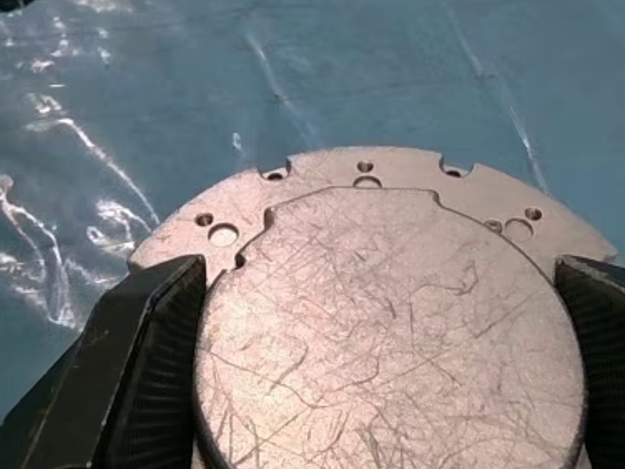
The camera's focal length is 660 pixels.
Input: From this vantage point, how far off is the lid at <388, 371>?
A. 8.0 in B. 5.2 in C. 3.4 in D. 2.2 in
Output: C.
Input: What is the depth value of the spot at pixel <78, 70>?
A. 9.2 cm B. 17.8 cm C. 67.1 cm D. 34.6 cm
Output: B.
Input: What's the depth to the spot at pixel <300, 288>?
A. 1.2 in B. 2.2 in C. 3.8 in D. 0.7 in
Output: C.
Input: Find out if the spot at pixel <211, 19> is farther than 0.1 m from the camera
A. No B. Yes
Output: B.
